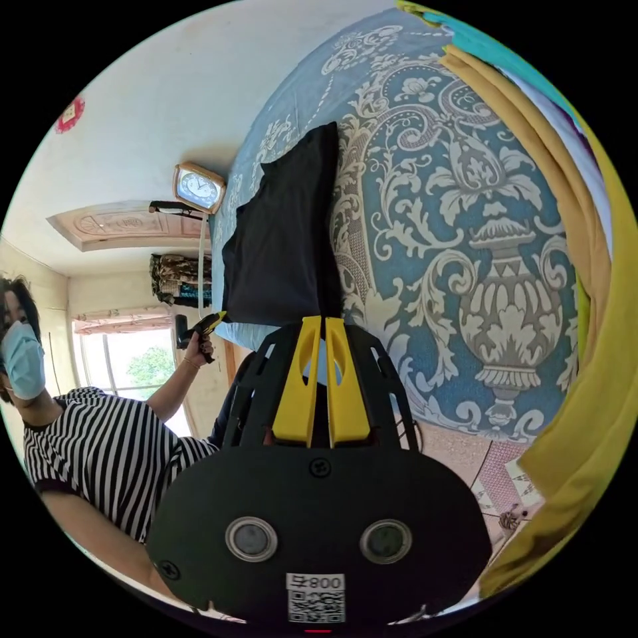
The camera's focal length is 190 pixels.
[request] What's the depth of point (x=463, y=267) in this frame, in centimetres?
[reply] 10.4 cm
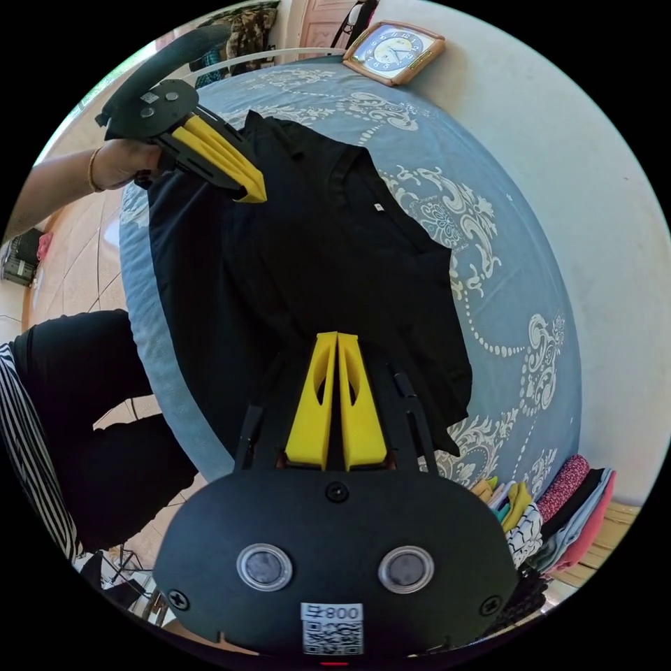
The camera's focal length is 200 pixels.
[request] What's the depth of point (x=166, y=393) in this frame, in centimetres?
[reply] 19.1 cm
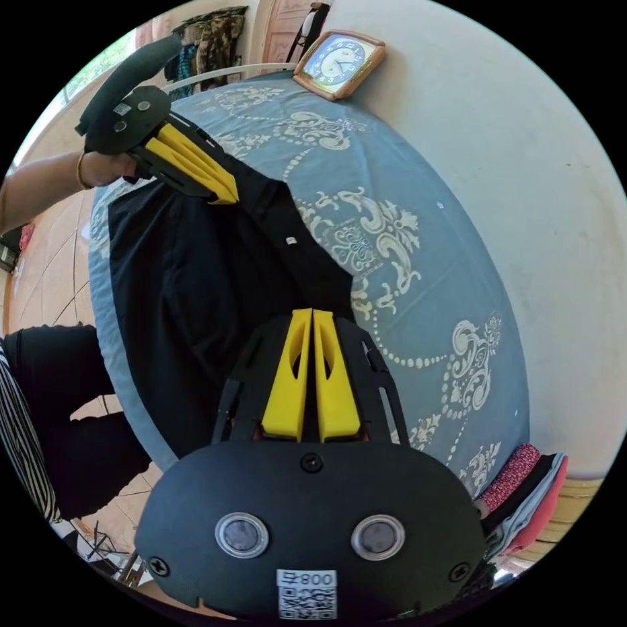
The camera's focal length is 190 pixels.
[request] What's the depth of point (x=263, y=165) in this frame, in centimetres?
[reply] 34.4 cm
